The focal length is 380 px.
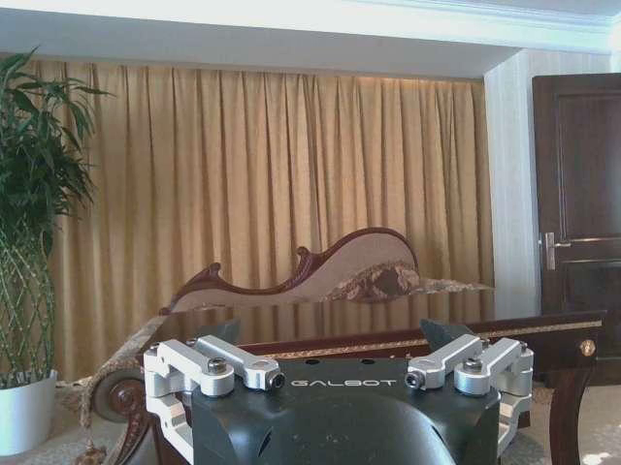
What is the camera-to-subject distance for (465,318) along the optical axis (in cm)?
99.8

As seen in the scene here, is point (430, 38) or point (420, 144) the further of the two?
point (420, 144)

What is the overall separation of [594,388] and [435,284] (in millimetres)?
1281

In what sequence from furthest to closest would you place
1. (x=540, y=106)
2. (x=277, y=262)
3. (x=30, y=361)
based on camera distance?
(x=277, y=262)
(x=540, y=106)
(x=30, y=361)

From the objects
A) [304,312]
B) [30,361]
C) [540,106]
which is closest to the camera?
[304,312]

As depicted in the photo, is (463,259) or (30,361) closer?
(30,361)

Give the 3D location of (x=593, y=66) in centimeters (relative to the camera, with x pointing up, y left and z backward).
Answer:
(120.8, -198.3, -267.6)

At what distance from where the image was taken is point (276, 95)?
300.1cm

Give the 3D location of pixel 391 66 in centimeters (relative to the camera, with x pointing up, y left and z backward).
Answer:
(126.5, -58.6, -281.2)

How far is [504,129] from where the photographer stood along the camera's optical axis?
2.778m

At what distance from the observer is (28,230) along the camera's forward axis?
6.683ft

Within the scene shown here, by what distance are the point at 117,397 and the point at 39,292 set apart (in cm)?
105.0

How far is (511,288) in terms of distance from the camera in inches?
105.66

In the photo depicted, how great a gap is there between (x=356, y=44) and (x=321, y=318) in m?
2.020

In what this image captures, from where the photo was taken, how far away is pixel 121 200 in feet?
9.076

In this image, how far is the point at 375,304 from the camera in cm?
121.1

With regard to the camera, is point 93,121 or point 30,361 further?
point 93,121

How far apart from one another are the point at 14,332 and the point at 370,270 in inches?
80.51

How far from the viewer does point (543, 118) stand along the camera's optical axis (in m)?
2.421

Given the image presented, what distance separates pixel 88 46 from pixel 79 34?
0.151 m

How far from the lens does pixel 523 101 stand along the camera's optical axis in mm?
2582

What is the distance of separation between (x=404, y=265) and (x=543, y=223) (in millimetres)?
957

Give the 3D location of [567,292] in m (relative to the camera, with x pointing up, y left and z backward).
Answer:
(-0.351, -1.629, -2.422)
